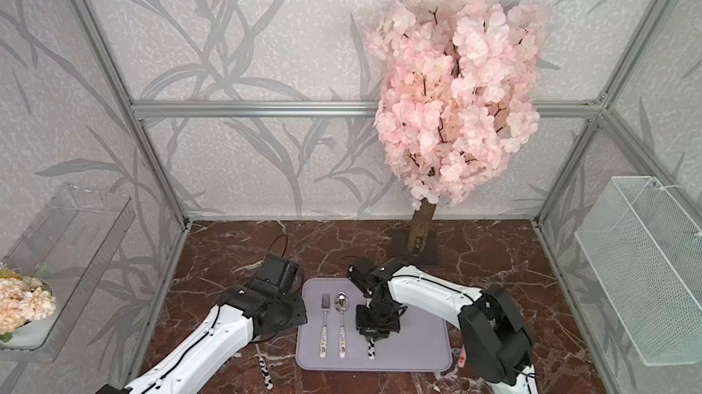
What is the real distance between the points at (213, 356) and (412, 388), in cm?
53.6
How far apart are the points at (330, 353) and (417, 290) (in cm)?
36.2
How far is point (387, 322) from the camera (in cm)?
84.6
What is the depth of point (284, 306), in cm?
71.4
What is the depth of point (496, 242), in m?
1.18
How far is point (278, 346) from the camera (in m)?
0.95
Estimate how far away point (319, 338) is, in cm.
95.4
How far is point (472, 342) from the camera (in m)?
0.56
